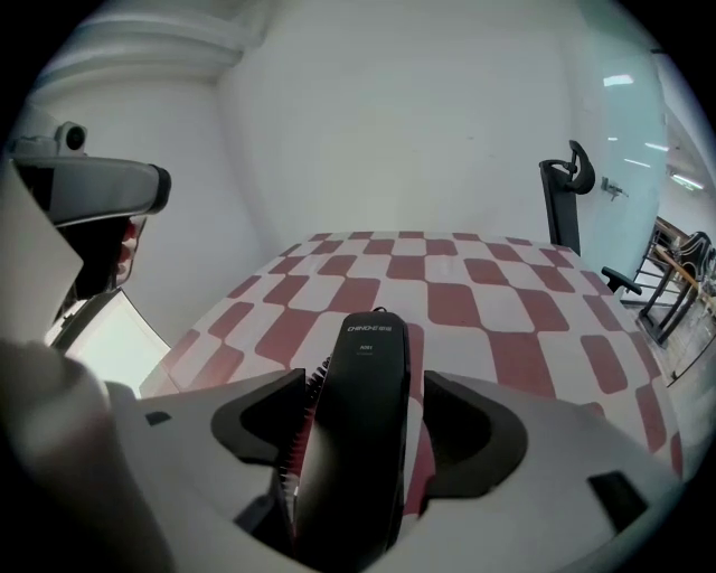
- So how far away from us is the point at (357, 372) in this picture? [inches]
- 4.1 in.
- The point at (333, 191) or the point at (252, 243): which one is farther away from the camera?
- The point at (252, 243).
- Which would the camera see as farther away: the point at (431, 302) or the phone?
- The point at (431, 302).
